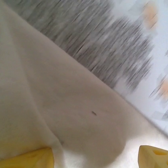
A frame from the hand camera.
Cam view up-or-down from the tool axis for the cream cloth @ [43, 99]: Up
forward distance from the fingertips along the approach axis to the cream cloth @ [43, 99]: 12mm
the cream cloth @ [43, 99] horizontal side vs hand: Left
